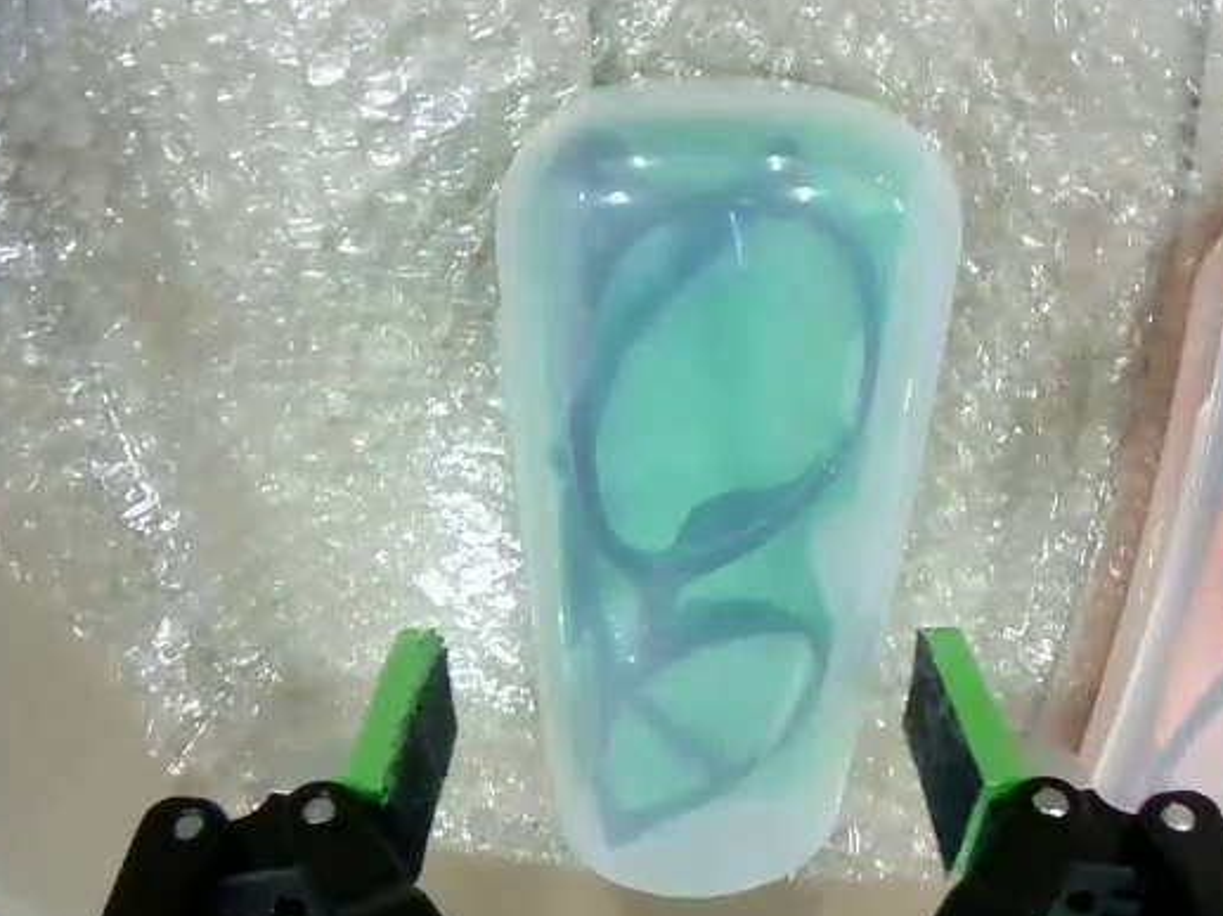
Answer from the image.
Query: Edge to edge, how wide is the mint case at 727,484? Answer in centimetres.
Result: 7.2 centimetres
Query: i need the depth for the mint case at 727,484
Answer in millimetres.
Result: 140 millimetres
